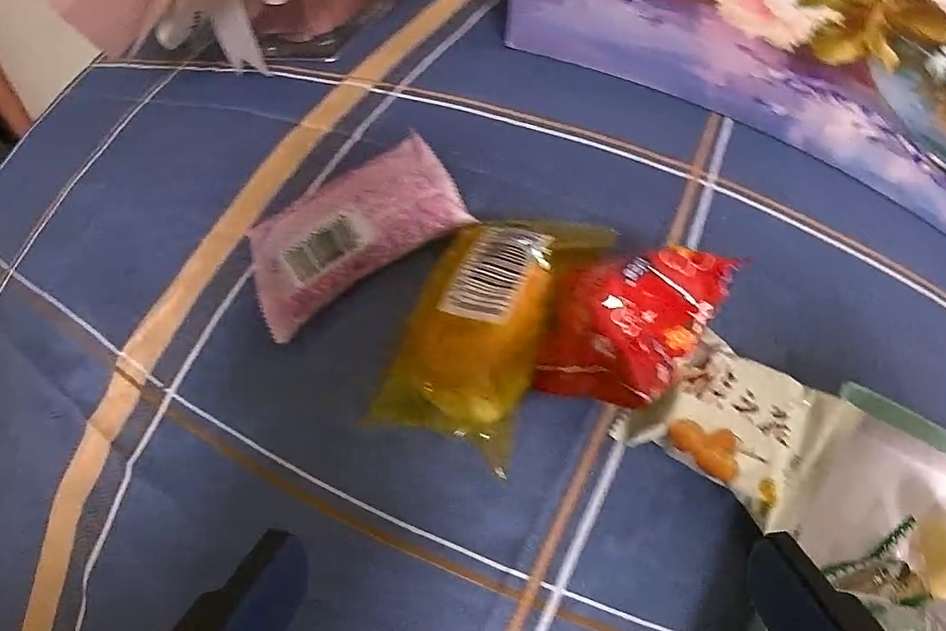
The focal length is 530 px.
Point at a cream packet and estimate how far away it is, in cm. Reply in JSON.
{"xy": [741, 434], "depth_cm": 17.6}
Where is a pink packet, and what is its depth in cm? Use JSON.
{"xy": [355, 234], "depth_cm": 20.3}
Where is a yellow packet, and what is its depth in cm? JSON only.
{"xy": [471, 332], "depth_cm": 17.1}
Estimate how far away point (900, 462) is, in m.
0.196
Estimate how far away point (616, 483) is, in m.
0.197
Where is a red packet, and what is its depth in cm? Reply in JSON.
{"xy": [630, 328], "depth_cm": 17.2}
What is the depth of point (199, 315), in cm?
22.0
